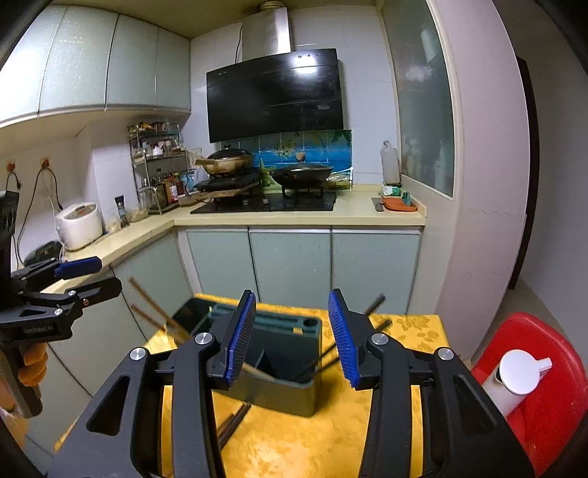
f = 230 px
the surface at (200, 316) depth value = 343 mm
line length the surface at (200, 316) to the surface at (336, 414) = 275 mm
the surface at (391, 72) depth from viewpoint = 998 mm
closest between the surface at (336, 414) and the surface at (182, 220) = the surface at (336, 414)
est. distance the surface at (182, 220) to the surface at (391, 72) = 1499 mm
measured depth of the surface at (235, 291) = 1167 mm
